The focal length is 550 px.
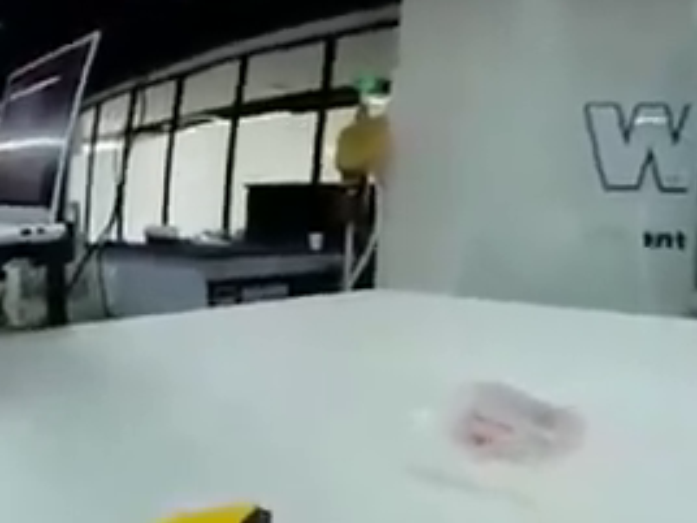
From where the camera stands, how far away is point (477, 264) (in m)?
2.935

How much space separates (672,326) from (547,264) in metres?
1.998

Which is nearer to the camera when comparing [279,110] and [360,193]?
[360,193]

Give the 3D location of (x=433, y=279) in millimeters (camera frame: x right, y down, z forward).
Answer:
(465, 100, 2990)

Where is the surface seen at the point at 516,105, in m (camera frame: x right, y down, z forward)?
(0.859, -0.843, 2.757)

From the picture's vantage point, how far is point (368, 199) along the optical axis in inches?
115.57

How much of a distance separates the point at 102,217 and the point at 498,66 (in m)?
4.450

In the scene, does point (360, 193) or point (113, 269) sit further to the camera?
point (360, 193)

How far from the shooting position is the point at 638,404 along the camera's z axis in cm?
41.2

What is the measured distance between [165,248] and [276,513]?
2572 mm

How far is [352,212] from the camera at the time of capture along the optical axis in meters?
2.946

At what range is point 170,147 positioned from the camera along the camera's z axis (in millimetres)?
5243

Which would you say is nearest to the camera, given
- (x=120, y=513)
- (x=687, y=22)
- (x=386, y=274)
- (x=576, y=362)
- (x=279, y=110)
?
(x=120, y=513)

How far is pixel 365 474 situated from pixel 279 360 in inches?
11.52

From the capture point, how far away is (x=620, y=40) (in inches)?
97.81

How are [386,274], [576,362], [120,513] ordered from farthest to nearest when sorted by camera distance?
[386,274]
[576,362]
[120,513]

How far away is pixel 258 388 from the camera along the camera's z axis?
1.606 ft

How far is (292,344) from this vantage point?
67.5 cm

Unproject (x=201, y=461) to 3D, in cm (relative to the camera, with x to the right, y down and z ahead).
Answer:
(-10.3, 12.2, 33.0)

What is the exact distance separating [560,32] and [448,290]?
1.553 m

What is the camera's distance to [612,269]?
8.341 feet

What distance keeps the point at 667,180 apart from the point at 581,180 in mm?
450

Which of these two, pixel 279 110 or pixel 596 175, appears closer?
pixel 596 175
